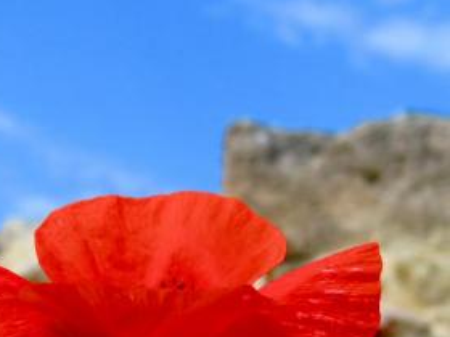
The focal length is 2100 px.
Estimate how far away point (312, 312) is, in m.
0.343
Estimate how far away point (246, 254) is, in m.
0.340
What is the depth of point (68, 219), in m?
0.339
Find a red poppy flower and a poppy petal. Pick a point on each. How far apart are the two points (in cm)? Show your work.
Red poppy flower: pixel (150, 315), depth ≈ 33.2 cm
Poppy petal: pixel (158, 241), depth ≈ 33.9 cm
Difference in the image plane ≈ 1.2 cm
Depth difference = 33.9 - 33.2 = 0.7 cm
Distance = √(difference in the image plane² + depth difference²) = √(1.2² + 0.7²) = 1.4 cm
